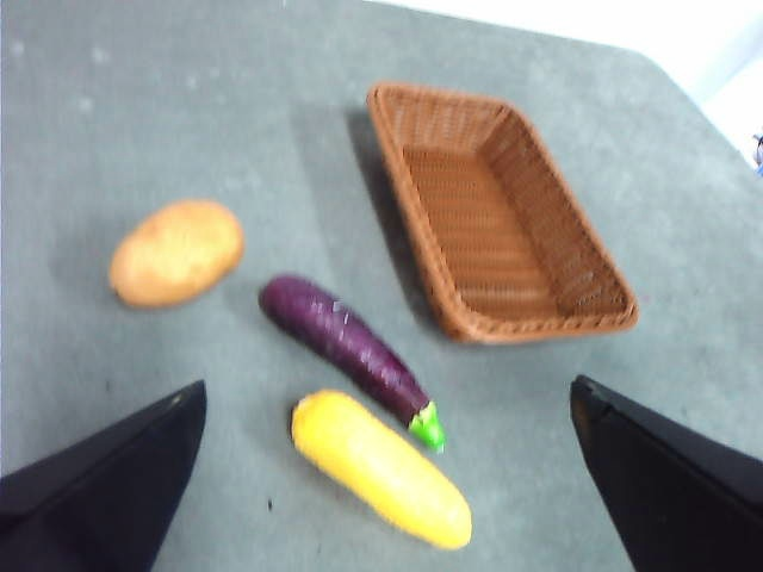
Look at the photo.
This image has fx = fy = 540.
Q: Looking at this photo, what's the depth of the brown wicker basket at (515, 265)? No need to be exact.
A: Approx. 54 centimeters.
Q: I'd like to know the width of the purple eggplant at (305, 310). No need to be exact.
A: Approx. 3 centimeters.
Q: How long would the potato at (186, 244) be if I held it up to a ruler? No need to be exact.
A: Approx. 9 centimeters.
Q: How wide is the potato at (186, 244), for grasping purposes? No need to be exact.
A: Approx. 6 centimeters.
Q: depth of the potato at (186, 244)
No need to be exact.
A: Approx. 35 centimeters.
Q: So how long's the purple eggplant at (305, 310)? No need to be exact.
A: Approx. 15 centimeters.
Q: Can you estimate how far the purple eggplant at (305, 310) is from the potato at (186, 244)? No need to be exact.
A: Approx. 9 centimeters.
